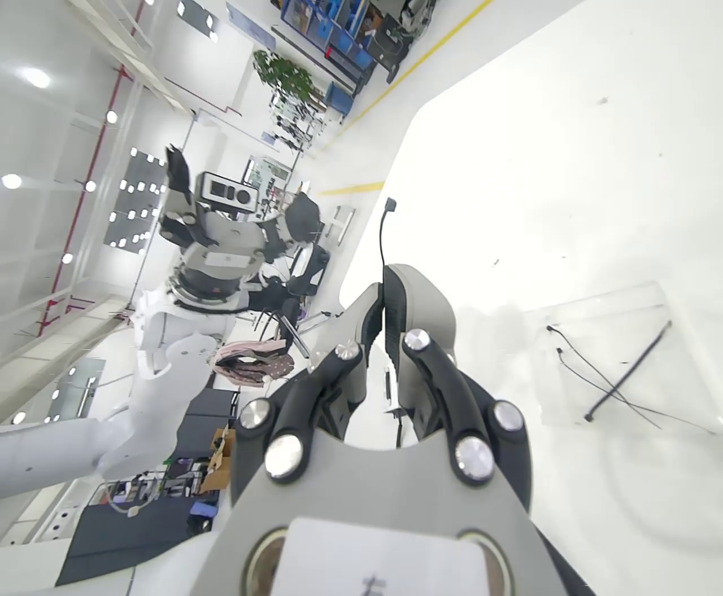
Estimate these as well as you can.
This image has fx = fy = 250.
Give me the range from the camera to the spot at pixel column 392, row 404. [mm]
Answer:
Looks like 1276 mm.
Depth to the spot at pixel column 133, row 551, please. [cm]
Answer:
The spot at pixel column 133, row 551 sits about 333.5 cm away.
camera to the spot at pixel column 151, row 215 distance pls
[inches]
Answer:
Depth: 224.3 in.
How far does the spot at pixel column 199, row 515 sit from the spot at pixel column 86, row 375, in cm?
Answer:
Roughly 360.2 cm in a straight line.
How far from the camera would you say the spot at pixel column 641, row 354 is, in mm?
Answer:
191 mm.
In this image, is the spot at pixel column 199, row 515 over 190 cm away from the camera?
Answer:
yes
